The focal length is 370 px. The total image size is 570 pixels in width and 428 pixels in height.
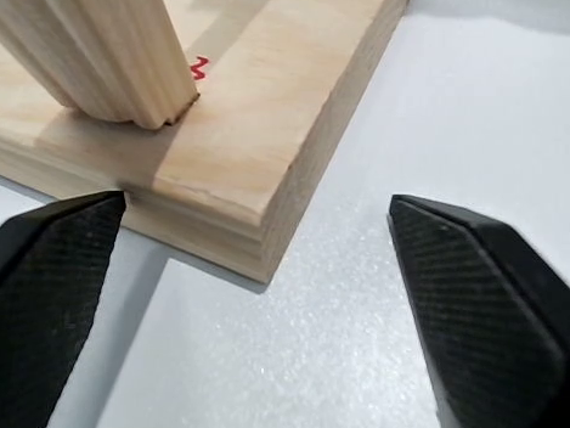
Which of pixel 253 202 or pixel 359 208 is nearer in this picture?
pixel 253 202

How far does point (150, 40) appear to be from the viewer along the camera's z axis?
0.084 meters

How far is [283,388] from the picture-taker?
3.47 inches

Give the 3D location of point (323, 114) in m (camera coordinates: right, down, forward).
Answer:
(0.010, -0.026, 0.095)

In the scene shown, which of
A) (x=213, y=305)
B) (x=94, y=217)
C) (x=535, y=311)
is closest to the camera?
(x=535, y=311)

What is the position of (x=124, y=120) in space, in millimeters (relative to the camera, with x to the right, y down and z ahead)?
(-43, -25, 94)

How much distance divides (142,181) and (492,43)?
0.152m

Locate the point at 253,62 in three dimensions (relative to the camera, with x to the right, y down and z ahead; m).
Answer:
(-0.010, -0.046, 0.108)

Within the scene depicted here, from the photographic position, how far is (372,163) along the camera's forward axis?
124 mm

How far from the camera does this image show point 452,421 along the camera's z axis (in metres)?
0.082

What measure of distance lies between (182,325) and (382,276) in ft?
0.181

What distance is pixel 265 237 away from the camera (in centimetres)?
8.9

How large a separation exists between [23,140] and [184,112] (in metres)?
0.046

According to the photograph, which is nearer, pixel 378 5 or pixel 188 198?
pixel 188 198

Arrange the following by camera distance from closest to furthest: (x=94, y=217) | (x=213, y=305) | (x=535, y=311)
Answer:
(x=535, y=311) → (x=94, y=217) → (x=213, y=305)

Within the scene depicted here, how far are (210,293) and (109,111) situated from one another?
56 millimetres

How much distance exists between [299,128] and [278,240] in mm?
30

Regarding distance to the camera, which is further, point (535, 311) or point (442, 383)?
point (442, 383)

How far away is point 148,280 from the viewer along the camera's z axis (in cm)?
10.7

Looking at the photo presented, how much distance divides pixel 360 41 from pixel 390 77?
0.149ft

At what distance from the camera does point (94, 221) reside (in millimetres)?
78

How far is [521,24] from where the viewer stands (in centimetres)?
16.0

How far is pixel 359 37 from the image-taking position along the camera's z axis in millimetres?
111
